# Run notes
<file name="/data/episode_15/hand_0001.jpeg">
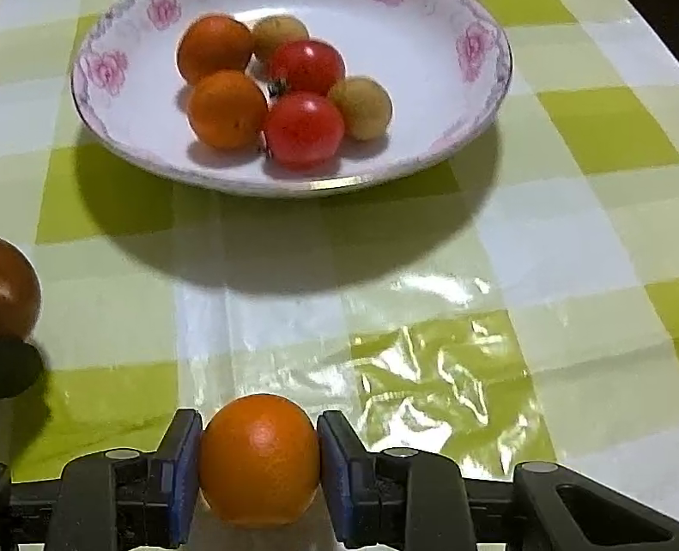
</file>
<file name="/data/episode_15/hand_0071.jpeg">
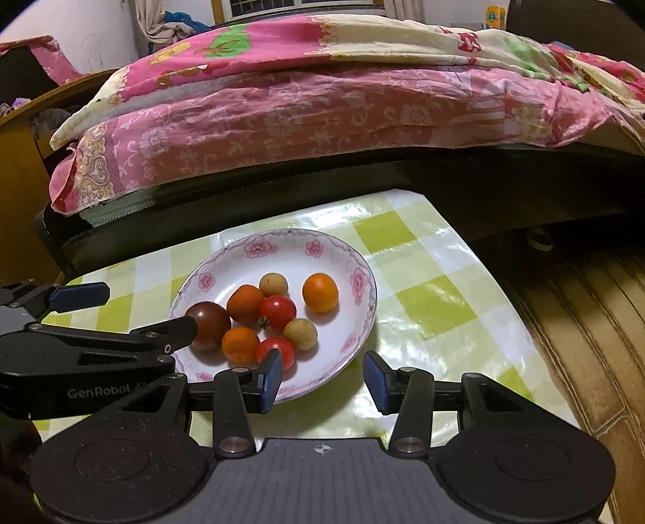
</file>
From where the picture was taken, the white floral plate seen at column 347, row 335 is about 22.5 centimeters away.
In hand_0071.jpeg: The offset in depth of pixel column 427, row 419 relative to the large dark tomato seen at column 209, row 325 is -15.8 centimeters.
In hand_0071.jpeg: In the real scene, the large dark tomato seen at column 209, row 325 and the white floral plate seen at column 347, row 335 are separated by 10.9 centimeters, point to point.
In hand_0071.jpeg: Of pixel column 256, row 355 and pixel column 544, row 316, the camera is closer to pixel column 256, row 355.
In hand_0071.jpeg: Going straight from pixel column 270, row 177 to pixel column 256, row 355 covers 22.6 centimeters.
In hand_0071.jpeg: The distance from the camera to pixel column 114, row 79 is 36.3 centimeters.
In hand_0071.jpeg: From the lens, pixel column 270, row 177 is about 35.6 centimeters away.
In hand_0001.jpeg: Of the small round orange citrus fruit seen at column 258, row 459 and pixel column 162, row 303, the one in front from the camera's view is the small round orange citrus fruit seen at column 258, row 459.
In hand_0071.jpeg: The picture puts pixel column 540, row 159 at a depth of 37.4 centimeters.
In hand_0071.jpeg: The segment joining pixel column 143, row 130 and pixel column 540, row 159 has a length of 58.3 centimeters.
